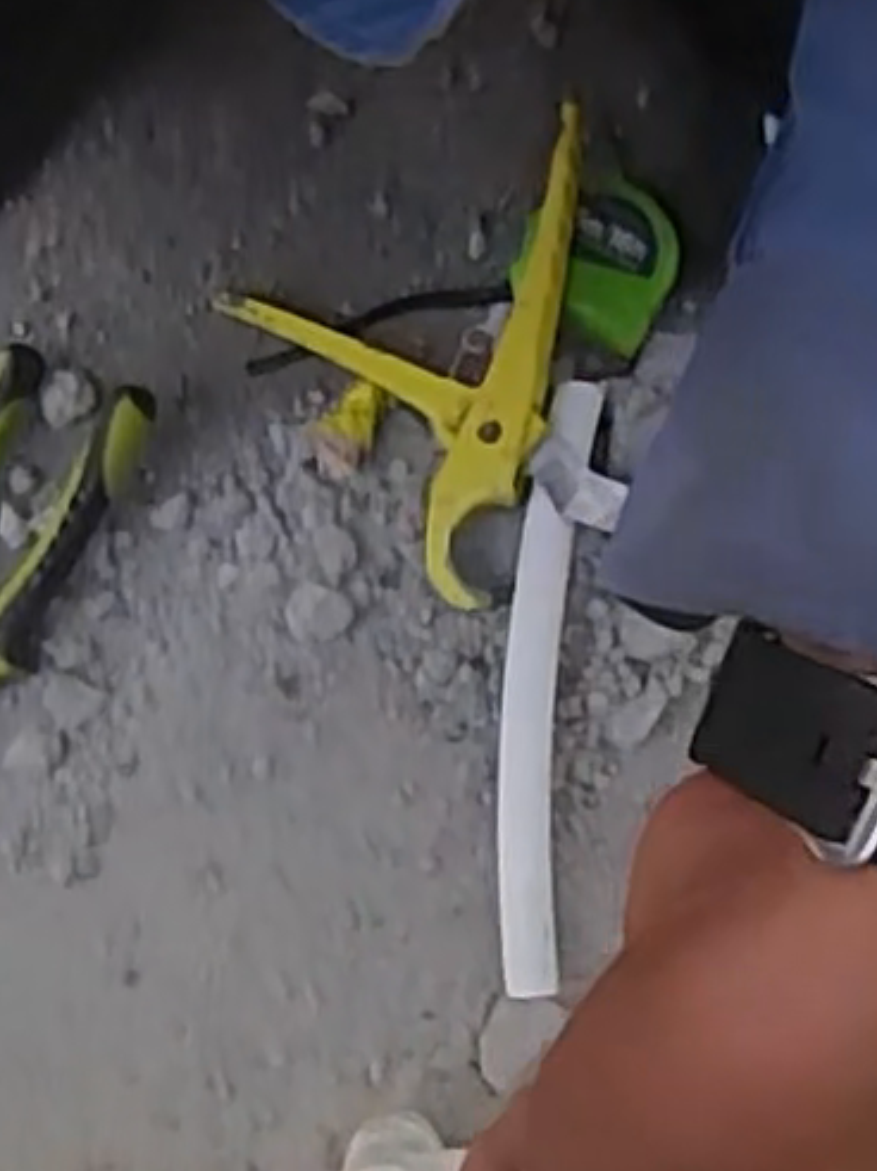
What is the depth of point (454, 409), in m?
0.61
